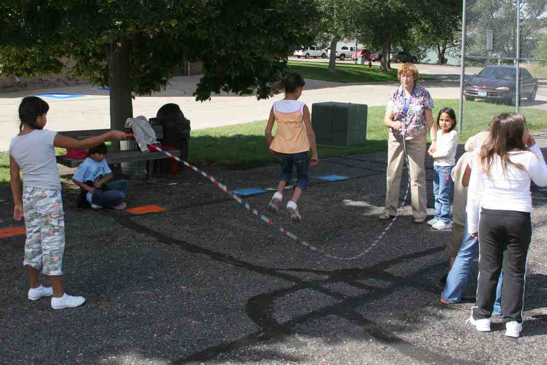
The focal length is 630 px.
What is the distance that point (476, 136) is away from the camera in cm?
481

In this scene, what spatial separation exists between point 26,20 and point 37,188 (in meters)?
3.97

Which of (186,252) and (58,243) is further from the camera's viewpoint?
(186,252)

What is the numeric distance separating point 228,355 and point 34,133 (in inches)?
89.6

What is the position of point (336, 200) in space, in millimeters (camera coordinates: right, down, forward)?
(900, 258, 8891)

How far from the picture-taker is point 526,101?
1792 centimetres

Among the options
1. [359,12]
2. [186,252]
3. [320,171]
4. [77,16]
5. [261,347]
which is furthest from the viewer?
[359,12]

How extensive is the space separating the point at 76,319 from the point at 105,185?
362 centimetres

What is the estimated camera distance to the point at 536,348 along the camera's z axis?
14.6 feet

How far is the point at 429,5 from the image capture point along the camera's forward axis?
38.8 m

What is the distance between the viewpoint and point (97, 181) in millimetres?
7980

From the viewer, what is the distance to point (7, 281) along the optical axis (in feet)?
18.1

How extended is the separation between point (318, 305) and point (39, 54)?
16.9 feet

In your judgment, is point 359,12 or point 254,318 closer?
point 254,318

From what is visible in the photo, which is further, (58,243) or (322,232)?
(322,232)

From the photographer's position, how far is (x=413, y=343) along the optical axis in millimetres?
4477

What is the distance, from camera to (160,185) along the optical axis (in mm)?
9562

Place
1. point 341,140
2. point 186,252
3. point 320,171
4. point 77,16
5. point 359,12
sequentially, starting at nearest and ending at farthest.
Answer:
point 186,252, point 77,16, point 320,171, point 341,140, point 359,12

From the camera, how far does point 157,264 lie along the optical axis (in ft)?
19.8

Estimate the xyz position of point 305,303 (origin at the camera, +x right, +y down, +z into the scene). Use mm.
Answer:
(260, 992, 5133)

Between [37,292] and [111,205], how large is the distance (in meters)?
2.90

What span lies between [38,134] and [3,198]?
4.21 metres

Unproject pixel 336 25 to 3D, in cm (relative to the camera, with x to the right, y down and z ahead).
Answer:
(398, -992, 3962)
